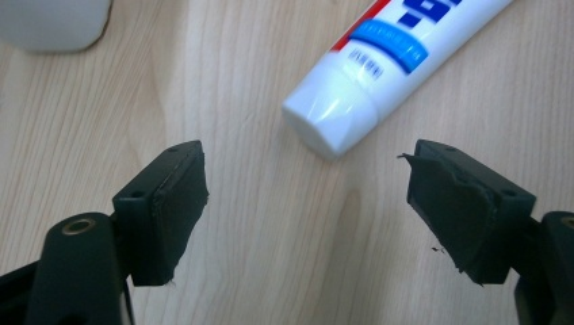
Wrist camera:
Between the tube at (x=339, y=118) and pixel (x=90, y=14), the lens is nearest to the tube at (x=339, y=118).
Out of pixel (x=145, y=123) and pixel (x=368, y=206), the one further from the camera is pixel (x=145, y=123).
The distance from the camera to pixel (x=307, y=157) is 15.5 cm.
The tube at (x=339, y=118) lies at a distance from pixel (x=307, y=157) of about 3.8 cm.
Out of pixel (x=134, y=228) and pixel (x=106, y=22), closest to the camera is pixel (x=134, y=228).
